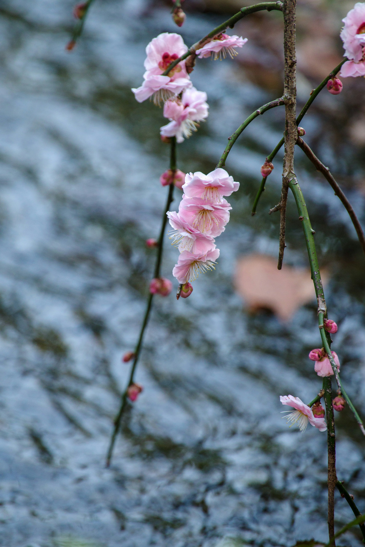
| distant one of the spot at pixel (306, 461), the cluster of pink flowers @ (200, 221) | the spot at pixel (306, 461) |
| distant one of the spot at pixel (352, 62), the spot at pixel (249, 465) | the spot at pixel (249, 465) |
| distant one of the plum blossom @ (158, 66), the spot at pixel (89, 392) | the spot at pixel (89, 392) |
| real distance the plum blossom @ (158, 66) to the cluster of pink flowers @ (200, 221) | 6.9 cm |
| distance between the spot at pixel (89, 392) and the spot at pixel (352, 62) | 24.9 cm |
